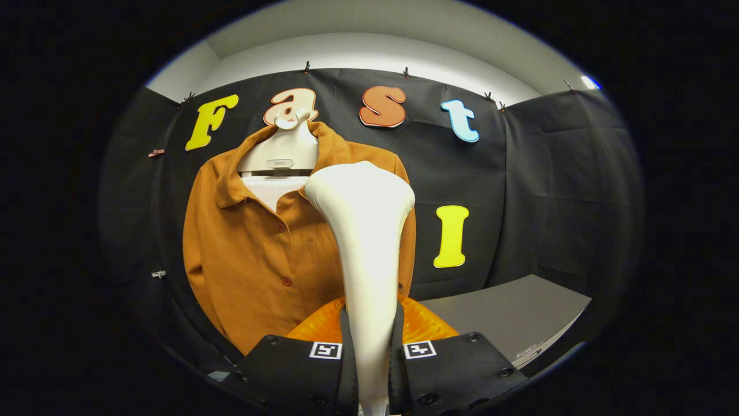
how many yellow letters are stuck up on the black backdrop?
two

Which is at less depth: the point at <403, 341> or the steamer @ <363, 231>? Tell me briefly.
Looks like the point at <403, 341>.

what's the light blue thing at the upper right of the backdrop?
a letter t

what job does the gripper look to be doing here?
It seems to be steaming a hanging garment with a handheld device.

